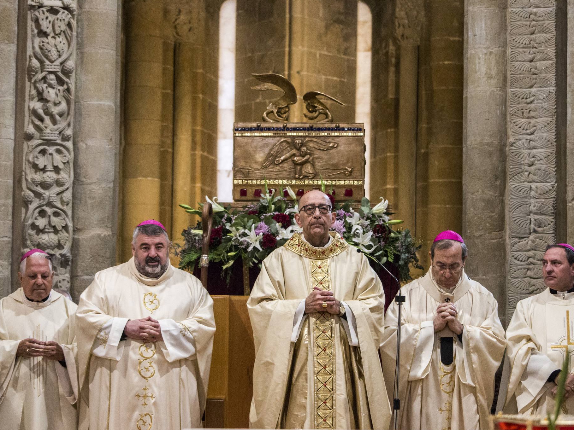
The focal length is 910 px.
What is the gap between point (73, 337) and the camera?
635 centimetres

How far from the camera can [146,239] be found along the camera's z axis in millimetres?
6217

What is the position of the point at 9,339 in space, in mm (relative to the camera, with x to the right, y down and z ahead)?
(-1943, 874, 6333)

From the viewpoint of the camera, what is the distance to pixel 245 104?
42.8 ft

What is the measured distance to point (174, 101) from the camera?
12600mm

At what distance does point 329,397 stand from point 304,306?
2.03ft

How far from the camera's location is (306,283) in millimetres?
6239

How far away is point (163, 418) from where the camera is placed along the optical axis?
600 centimetres

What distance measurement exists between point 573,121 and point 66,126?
459 centimetres

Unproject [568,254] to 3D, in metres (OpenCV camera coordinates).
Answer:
(1.94, 0.27, 6.27)

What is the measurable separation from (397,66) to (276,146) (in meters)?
4.88

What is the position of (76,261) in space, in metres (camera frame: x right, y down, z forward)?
(-1.93, 0.43, 8.30)

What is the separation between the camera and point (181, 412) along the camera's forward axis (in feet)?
19.8

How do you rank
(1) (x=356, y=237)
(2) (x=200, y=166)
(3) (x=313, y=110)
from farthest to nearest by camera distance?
(2) (x=200, y=166) → (3) (x=313, y=110) → (1) (x=356, y=237)

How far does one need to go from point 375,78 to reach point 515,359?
300 inches

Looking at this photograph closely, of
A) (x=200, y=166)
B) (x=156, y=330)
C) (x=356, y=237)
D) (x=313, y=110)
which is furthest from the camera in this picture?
(x=200, y=166)

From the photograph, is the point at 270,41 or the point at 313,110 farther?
the point at 270,41

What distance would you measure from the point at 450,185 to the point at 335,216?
521 cm

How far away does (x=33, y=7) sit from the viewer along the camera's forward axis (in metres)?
8.43

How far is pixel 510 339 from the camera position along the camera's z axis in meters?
6.26

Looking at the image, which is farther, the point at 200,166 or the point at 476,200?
the point at 200,166

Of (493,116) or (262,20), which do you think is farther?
(262,20)

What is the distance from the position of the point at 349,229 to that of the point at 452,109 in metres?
5.52
